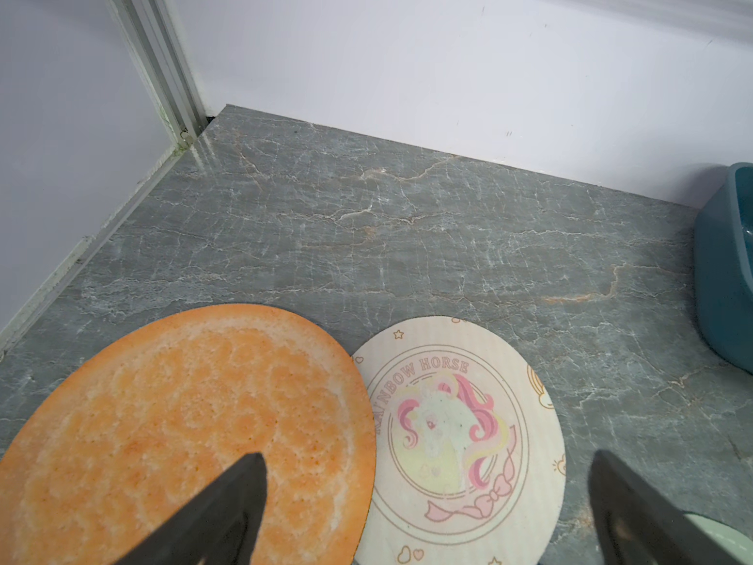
Compute the lateral displacement of the pink unicorn coaster near x=471, y=461 from the center of the fingertips. (in meters)
Answer:
0.038 m to the right
Estimate depth: the pink unicorn coaster near x=471, y=461. (in meters)
Answer:
0.231 m
